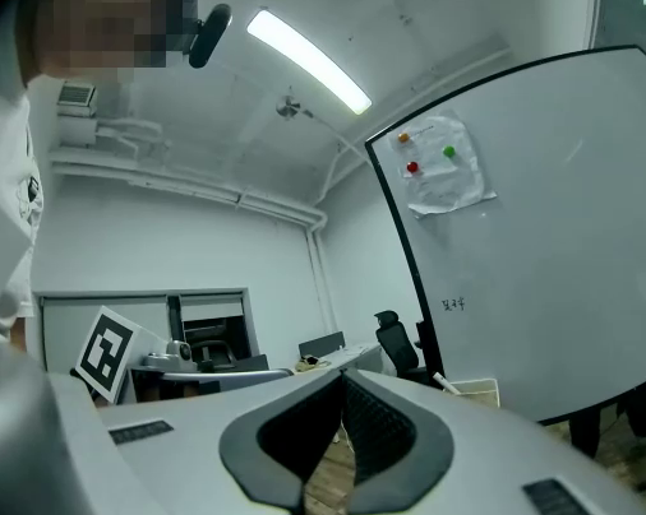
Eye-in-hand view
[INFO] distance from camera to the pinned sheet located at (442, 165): 0.42 m
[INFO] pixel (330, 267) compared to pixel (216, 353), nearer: pixel (216, 353)
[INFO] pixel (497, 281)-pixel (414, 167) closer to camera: pixel (497, 281)
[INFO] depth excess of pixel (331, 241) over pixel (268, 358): 1.15 m
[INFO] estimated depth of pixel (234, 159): 2.51 m
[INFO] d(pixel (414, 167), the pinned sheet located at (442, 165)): 0.07 m
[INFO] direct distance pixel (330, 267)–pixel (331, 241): 0.42 m
